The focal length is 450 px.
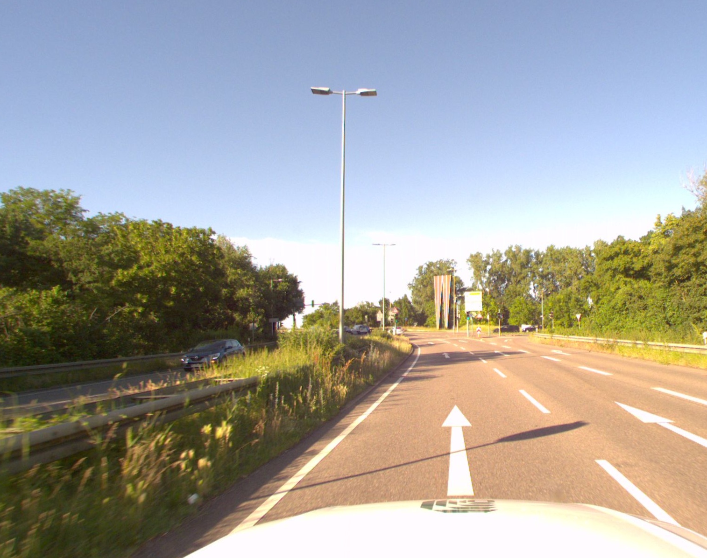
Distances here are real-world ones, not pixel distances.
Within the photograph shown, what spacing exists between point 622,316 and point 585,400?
24869 millimetres

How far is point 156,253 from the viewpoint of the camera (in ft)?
106

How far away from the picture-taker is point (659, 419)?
6.08 m

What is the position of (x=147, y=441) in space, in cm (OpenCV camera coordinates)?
(-182, 149, 453)

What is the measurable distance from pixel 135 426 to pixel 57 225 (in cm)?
6114

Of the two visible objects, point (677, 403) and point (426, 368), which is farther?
point (426, 368)

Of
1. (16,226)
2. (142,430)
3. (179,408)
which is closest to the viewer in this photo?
(142,430)

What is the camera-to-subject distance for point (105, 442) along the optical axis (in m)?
4.87

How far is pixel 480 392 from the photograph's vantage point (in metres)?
9.93

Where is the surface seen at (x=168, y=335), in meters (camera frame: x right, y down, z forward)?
(-11.55, 3.79, 32.77)

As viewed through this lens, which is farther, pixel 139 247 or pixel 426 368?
pixel 139 247

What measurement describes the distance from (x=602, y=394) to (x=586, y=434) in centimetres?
374

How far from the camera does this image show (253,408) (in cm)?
729

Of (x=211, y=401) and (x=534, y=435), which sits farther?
(x=211, y=401)

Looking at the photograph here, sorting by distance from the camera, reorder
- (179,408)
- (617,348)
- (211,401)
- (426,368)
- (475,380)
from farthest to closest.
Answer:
(617,348) → (426,368) → (475,380) → (211,401) → (179,408)

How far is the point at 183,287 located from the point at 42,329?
868cm

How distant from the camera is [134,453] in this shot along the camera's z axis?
14.5 feet

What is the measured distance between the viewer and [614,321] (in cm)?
2906

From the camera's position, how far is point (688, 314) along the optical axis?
19739mm

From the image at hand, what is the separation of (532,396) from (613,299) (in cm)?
2565

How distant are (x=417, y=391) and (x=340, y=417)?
10.9 ft

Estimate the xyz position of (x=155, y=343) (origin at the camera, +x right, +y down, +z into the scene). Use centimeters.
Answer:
(-1160, 407, 3080)

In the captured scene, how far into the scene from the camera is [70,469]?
440 centimetres
